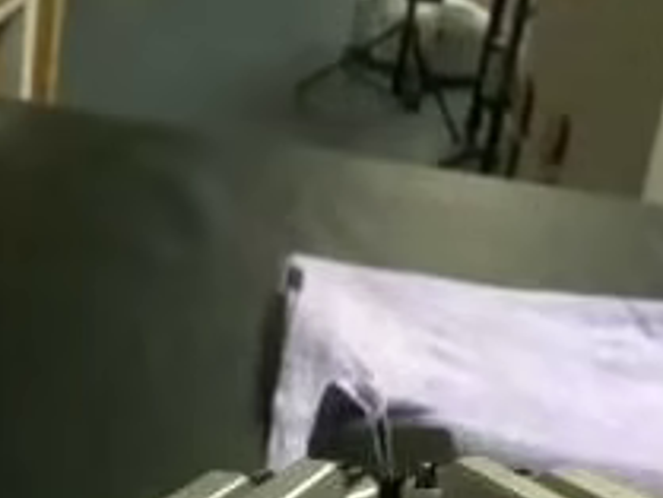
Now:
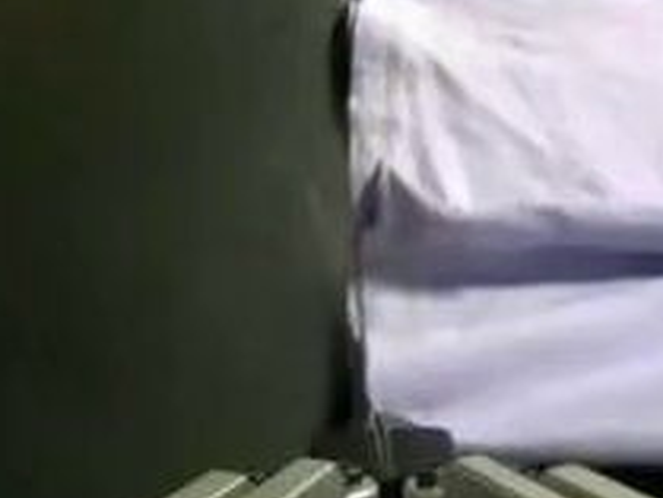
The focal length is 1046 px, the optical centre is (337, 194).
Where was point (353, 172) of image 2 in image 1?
out of view
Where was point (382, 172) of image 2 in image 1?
out of view
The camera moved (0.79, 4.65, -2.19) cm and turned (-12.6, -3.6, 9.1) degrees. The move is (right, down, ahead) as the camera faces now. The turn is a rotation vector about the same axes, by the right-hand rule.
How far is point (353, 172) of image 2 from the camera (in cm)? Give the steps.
In image 1: out of view, so can't triangulate
Depth by eye ≈ 33.4 cm
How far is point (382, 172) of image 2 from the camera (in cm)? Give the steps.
In image 1: out of view, so can't triangulate
Depth by eye ≈ 32.6 cm
